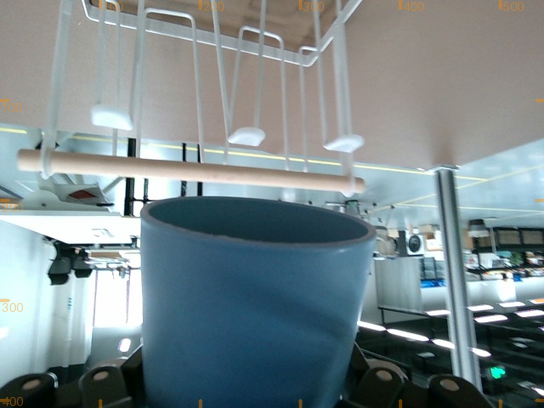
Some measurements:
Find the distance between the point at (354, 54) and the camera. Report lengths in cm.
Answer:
37.4
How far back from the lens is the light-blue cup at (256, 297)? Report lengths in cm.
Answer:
8.0
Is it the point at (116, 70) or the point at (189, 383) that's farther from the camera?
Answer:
point at (116, 70)
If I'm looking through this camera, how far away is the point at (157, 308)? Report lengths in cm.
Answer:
9.1
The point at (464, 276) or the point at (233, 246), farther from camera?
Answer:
point at (464, 276)
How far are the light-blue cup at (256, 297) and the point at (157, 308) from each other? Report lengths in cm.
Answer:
3.1
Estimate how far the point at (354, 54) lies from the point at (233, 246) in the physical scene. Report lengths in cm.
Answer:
36.4
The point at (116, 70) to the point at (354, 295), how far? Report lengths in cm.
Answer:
40.3
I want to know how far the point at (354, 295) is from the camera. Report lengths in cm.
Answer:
9.4
